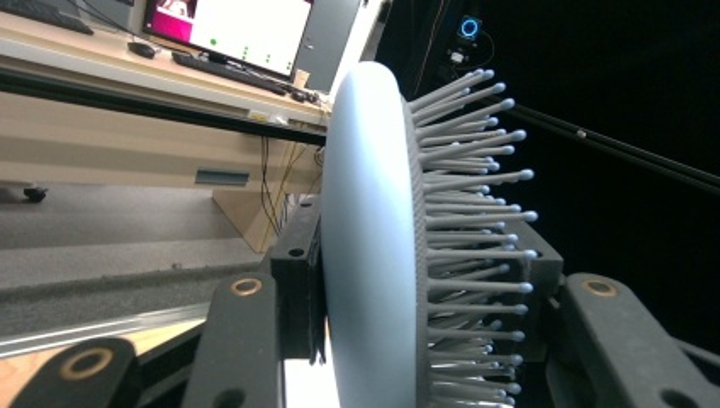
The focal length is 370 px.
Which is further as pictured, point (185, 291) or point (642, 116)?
point (185, 291)

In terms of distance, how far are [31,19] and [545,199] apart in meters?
1.64

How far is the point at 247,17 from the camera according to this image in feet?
4.92

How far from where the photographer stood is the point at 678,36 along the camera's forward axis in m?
0.93

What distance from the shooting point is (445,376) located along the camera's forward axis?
8.2 cm

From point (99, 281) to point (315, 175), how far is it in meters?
0.93

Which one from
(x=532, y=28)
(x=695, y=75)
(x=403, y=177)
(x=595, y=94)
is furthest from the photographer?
(x=532, y=28)

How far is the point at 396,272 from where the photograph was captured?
6.9cm

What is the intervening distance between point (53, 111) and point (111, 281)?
583 millimetres

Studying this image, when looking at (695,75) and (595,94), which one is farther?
(595,94)

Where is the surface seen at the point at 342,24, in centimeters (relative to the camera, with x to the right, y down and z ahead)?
(-21.3, -224.1, 460.2)

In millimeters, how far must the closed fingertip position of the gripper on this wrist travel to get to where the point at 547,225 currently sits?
1200

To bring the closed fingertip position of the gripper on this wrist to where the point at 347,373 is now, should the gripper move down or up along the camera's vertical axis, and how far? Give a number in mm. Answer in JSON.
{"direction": "down", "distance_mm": 27}

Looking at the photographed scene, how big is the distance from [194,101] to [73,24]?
42.0 centimetres

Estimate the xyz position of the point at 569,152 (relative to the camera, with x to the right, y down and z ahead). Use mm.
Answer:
(634, -153, 1100)

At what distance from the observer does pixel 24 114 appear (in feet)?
3.29

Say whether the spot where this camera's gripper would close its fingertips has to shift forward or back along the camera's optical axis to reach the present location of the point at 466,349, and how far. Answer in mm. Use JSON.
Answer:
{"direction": "back", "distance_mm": 30}

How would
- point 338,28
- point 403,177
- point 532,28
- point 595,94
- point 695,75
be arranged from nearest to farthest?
point 403,177 → point 695,75 → point 595,94 → point 532,28 → point 338,28

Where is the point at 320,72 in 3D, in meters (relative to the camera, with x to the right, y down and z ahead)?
(-0.505, -1.693, 4.752)

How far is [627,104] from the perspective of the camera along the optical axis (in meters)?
1.00

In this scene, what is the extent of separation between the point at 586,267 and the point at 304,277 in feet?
4.01

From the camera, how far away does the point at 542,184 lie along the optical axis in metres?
1.17

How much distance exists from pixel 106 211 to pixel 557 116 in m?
1.82

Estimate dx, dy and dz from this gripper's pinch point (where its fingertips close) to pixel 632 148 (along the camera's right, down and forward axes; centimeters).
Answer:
(72.5, -15.3, 86.8)

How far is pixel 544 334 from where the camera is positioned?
0.08 meters

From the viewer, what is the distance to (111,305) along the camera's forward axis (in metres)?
1.18

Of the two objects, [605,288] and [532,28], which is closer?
[605,288]
